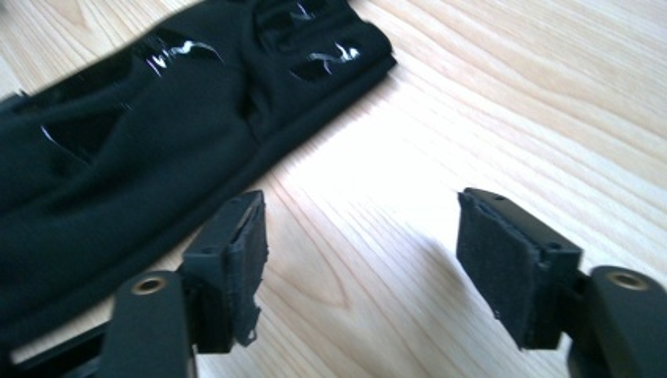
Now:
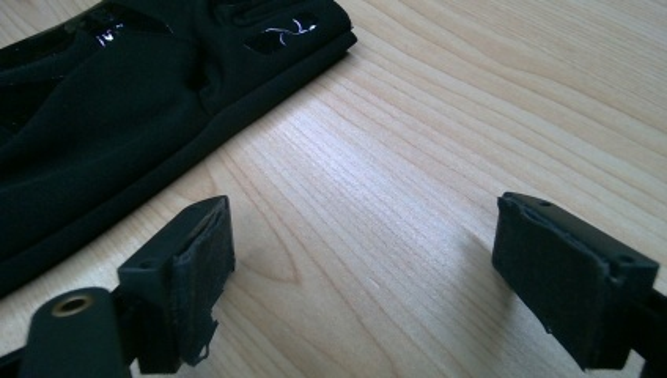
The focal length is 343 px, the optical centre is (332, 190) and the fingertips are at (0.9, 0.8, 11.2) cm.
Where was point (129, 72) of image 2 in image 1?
[184, 101]
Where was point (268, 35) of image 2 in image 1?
[313, 63]
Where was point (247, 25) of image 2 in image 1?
[292, 52]
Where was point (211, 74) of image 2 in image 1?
[260, 102]
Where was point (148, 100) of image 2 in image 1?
[203, 128]
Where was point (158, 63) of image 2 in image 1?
[210, 92]
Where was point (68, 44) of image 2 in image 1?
[127, 73]
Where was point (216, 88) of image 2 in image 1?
[265, 117]
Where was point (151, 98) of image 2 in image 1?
[206, 127]
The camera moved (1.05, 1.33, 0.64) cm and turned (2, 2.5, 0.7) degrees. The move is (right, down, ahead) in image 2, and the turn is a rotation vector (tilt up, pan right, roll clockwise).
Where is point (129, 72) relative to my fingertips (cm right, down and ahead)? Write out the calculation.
Match in image 1: (184, 101)
Lens distortion: small
With the camera's turn undone = (184, 101) rotated by (-2, -2.5, -0.7) degrees = (166, 114)
Disparity in y = 114 − 72 = 42 px
Pixels from centre = 114 − 190 = -76 px
Depth = (focal length × move down − pixels from centre × move ahead) ÷ disparity = (343 × 1.33 − (-76) × 0.64) ÷ 42 = (456.19 − (-48.64)) ÷ 42 = 504.83 ÷ 42 = 12.0 cm
Right of the camera = (x − centre x) × depth ÷ focal length = (129 − 332) × 12.0 ÷ 343 = -7.1 cm
Down from the camera = (y − centre y) × depth ÷ focal length = (72 − 190) × 12.0 ÷ 343 = -4.1 cm
Offset = (right, down, depth) − fingertips = (-7.1, -4.1, 12.0) − (0.9, 0.8, 11.2) = (-8.0, -4.9, 0.8) cm
Between the fingers? no
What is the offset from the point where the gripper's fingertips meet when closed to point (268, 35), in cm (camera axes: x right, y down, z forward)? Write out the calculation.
Match in image 1: (313, 63)
Lens distortion: small
With the camera's turn undone = (313, 63) rotated by (-2, -2.5, -0.7) degrees = (297, 76)
Disparity in y = 76 − 35 = 41 px
Pixels from centre = 76 − 190 = -114 px
Depth = (focal length × move down − pixels from centre × move ahead) ÷ disparity = (343 × 1.33 − (-114) × 0.64) ÷ 41 = (456.19 − (-72.96)) ÷ 41 = 529.15 ÷ 41 = 12.9 cm
Right of the camera = (x − centre x) × depth ÷ focal length = (268 − 332) × 12.9 ÷ 343 = -2.4 cm
Down from the camera = (y − centre y) × depth ÷ focal length = (35 − 190) × 12.9 ÷ 343 = -5.8 cm
Offset = (right, down, depth) − fingertips = (-2.4, -5.8, 12.9) − (0.9, 0.8, 11.2) = (-3.3, -6.6, 1.7) cm
Between the fingers? no
